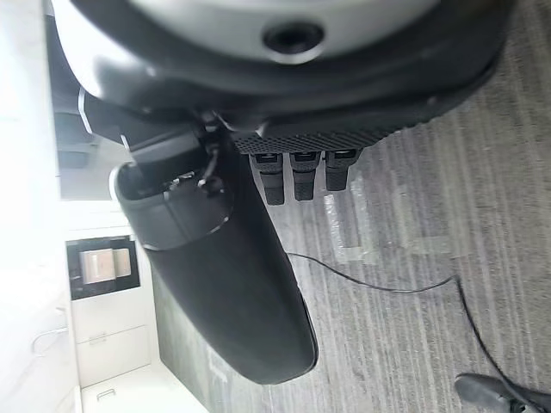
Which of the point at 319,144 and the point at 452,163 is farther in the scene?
the point at 452,163

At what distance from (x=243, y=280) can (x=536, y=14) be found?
2.267ft

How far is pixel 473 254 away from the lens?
54.0 cm

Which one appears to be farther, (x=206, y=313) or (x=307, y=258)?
(x=307, y=258)

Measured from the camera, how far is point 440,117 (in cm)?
56.4

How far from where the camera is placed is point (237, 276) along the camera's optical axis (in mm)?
64

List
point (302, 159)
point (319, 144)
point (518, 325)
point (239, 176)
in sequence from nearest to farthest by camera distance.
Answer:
point (239, 176)
point (319, 144)
point (302, 159)
point (518, 325)

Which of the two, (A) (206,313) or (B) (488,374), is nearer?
(A) (206,313)

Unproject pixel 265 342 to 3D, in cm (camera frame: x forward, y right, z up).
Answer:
(7.2, -0.3, -3.5)

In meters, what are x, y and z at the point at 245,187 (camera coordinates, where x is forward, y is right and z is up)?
(0.064, -0.007, 0.007)

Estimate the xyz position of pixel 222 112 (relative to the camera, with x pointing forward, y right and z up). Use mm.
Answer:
(57, -12, 23)

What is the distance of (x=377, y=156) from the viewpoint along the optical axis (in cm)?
69.0

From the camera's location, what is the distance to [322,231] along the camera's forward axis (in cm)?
87.1

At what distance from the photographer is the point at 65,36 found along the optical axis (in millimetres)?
47

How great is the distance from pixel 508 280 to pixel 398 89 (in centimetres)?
63.6

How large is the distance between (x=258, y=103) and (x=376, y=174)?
2.314ft

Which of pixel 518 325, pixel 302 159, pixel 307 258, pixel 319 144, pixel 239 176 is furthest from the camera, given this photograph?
pixel 307 258

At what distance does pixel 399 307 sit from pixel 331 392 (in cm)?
44.4

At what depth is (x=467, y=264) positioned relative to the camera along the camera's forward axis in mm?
551

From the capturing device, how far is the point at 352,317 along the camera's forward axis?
31.56 inches

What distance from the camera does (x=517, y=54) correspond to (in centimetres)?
45.6

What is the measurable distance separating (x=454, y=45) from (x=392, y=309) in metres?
0.762

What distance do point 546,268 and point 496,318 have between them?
134 mm
